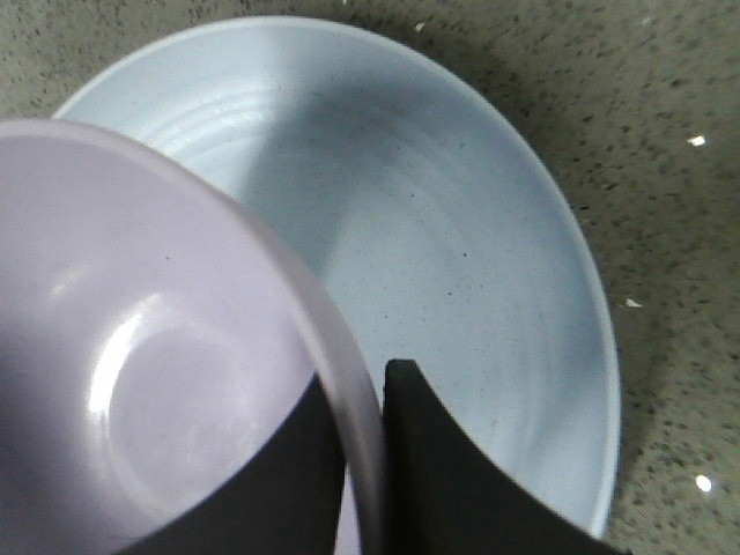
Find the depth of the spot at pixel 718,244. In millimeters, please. Around 168 mm
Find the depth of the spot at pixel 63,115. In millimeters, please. Around 206 mm
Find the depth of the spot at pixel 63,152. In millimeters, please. Around 117 mm
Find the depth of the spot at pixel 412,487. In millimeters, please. Around 75 mm
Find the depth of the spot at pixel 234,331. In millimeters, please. Around 145 mm
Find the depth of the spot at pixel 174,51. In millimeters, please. Around 201 mm
